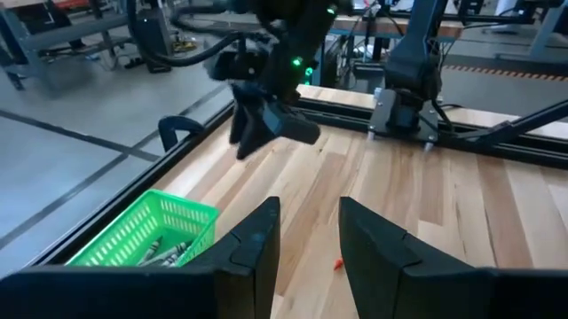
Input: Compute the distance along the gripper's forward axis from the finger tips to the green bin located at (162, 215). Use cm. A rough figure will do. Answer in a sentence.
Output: The fingertips would come level with the green bin located at (162, 215) after a forward move of 24 cm.
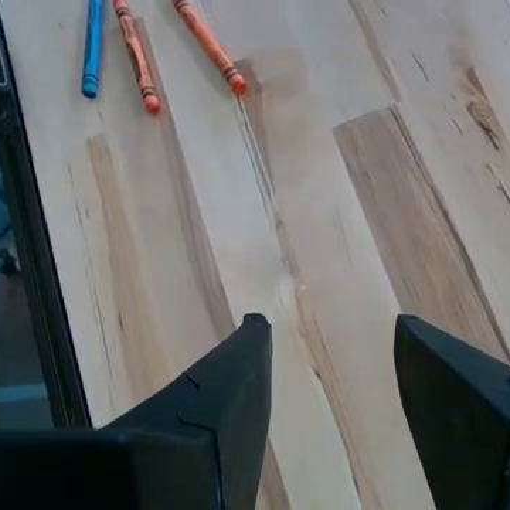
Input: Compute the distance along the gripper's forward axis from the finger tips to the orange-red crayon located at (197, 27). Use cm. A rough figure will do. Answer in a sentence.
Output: The fingertips would come level with the orange-red crayon located at (197, 27) after a forward move of 22 cm.
